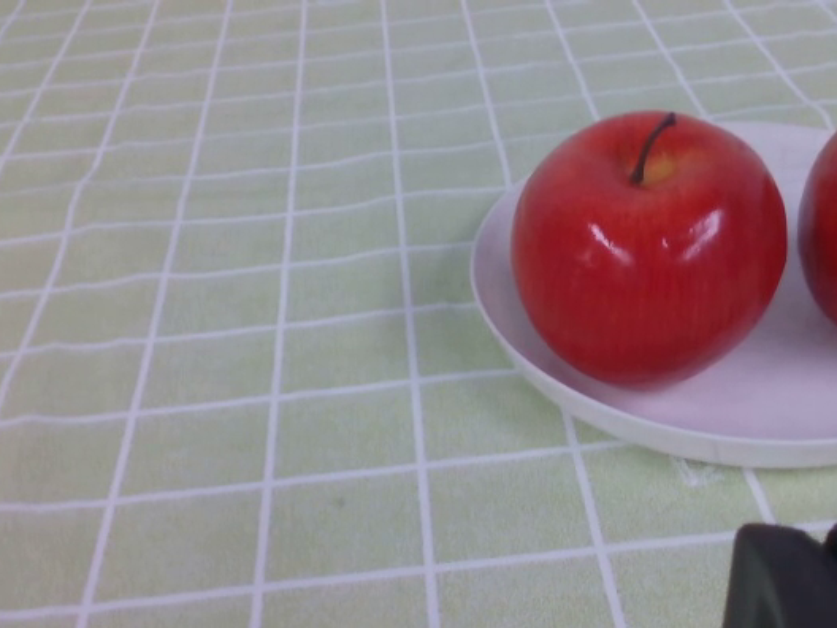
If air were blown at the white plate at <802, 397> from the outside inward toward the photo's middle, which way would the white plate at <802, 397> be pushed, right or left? left
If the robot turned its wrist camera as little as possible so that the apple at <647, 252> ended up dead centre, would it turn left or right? right
